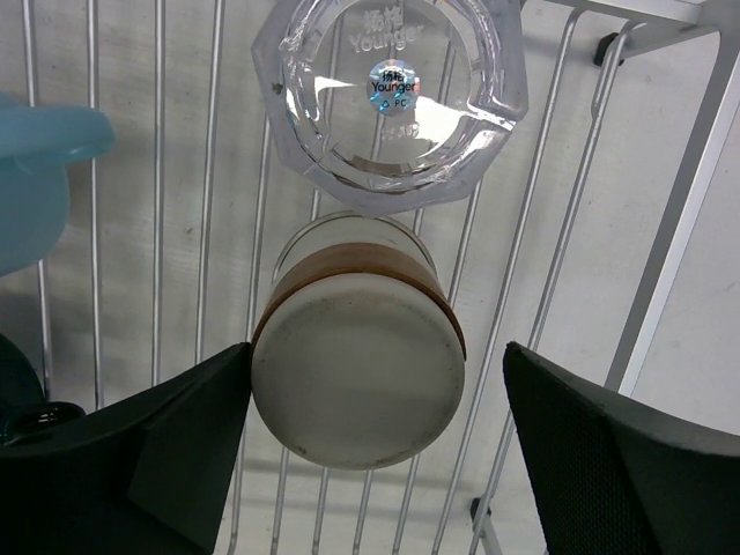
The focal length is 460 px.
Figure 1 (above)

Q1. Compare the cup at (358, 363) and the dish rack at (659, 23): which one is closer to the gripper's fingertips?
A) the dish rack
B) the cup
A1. B

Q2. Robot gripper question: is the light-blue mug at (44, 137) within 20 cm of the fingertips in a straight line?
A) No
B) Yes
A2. B

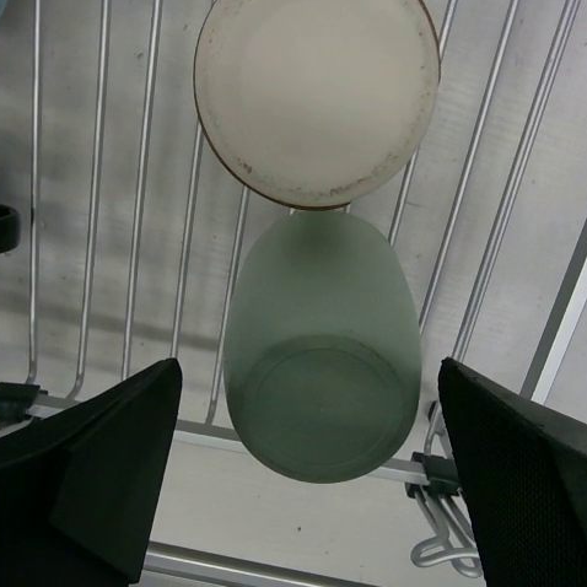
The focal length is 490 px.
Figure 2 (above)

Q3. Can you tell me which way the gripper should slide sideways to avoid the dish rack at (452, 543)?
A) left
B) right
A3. A

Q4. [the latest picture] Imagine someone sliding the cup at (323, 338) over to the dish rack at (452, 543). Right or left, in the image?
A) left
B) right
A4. B

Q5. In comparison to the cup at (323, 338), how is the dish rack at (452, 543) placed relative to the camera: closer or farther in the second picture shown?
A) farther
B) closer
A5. A

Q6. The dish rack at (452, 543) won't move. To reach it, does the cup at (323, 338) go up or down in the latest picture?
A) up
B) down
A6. B

